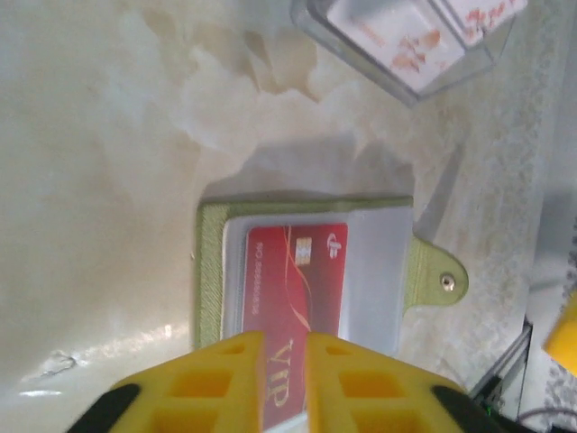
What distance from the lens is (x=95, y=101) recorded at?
0.311 feet

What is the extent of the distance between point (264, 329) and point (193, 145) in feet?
0.241

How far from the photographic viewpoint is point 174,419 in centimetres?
6.1

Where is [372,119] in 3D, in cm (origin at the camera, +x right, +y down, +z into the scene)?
(4.8, -5.3, 18.9)

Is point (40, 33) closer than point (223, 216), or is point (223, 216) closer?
point (40, 33)

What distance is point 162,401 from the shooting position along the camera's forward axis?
0.197ft

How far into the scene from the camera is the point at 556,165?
0.607 m

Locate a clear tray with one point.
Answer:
(397, 54)

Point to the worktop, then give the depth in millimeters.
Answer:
(91, 180), 97 millimeters

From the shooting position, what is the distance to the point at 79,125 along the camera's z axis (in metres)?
0.093

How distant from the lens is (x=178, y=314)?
0.400 feet

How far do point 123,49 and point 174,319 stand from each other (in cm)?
8.5

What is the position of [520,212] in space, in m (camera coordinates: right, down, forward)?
(0.311, -0.009, 0.458)

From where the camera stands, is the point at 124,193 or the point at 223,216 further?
the point at 223,216

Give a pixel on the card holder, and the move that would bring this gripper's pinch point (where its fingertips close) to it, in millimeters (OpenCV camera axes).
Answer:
(209, 271), offset (-27, -15, 34)

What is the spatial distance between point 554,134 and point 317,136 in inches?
22.25

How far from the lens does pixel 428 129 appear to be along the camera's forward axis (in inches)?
9.34

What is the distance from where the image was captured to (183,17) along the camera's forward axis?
4.27 inches

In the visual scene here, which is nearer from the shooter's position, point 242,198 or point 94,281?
point 94,281

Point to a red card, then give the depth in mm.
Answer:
(297, 271), 145 mm

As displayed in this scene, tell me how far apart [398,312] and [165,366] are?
195 millimetres
